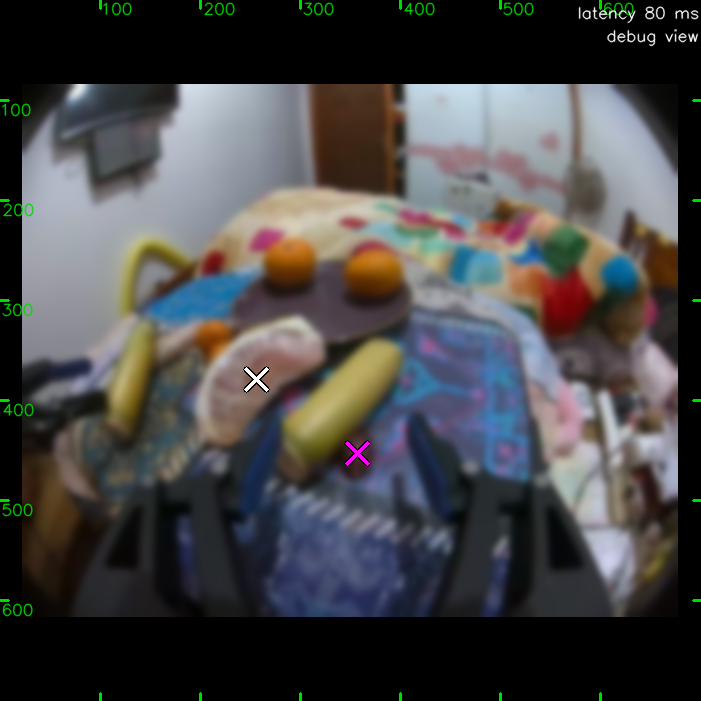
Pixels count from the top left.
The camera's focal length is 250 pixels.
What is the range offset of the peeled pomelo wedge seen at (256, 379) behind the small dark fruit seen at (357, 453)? 2.9cm
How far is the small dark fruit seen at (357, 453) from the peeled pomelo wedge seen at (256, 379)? 8.4cm
